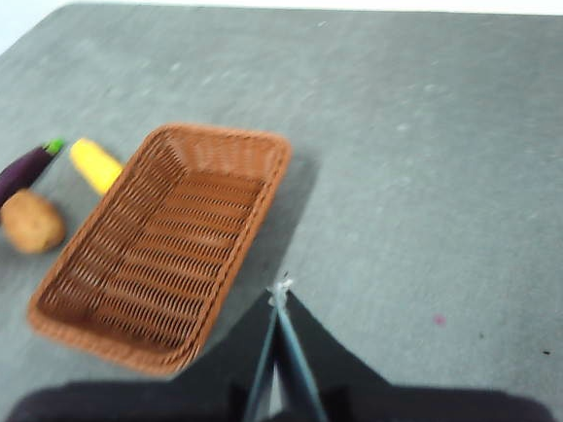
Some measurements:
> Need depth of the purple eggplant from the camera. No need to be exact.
602mm
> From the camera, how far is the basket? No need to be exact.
474mm
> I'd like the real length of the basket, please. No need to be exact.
276mm
